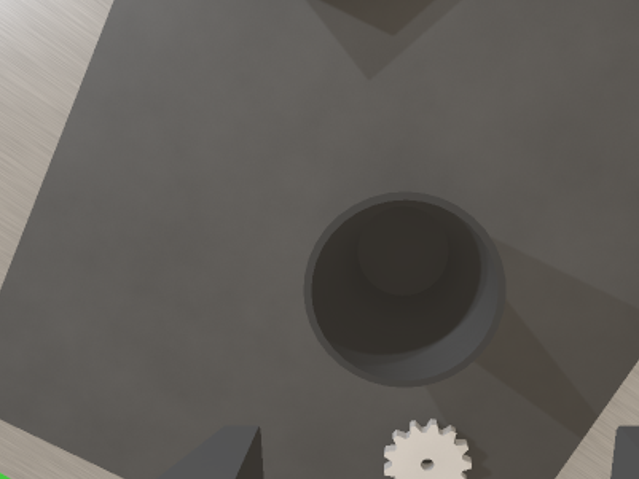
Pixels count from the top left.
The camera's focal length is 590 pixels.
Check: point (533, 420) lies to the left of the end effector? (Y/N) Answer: N
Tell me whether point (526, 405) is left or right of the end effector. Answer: right
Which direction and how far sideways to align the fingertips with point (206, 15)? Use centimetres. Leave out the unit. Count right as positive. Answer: -9.8
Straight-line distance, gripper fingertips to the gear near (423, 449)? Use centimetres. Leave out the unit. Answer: 22.7
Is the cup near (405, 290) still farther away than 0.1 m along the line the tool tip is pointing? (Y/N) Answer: Y
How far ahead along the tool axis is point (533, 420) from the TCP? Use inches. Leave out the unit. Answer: 7.9
